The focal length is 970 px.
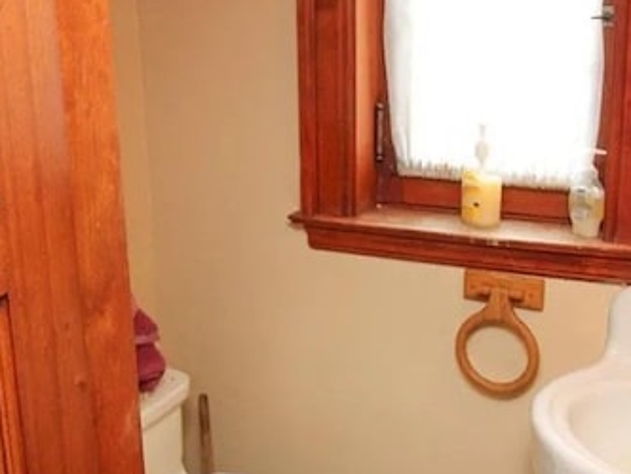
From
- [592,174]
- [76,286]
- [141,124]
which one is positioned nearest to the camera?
[76,286]

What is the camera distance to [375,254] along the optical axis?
2.04 metres

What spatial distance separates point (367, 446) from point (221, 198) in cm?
65

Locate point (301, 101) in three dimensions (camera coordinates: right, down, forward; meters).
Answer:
(-0.03, -0.28, 2.03)

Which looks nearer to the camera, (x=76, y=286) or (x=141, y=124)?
(x=76, y=286)

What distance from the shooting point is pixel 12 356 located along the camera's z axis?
32.8 inches

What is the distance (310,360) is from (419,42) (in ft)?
2.43

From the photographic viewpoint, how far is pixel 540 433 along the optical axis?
155 centimetres

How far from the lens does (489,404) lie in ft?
6.59

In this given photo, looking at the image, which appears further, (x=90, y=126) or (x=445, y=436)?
(x=445, y=436)

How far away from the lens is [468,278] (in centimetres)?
196

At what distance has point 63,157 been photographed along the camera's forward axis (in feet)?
2.90

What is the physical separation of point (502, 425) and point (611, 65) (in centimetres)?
75

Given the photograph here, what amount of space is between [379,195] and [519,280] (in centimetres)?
39

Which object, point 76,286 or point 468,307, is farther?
point 468,307

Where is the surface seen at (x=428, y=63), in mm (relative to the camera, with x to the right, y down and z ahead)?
(231, -352, 1991)

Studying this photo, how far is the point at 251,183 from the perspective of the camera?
2152mm

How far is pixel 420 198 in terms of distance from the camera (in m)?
2.10

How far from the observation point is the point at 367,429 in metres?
2.17

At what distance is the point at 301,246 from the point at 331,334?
207 mm

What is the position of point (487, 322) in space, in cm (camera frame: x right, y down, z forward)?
(35, 17, 196)

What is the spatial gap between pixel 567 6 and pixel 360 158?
51 cm

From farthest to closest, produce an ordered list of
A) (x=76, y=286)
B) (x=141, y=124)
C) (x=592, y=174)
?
(x=141, y=124) → (x=592, y=174) → (x=76, y=286)
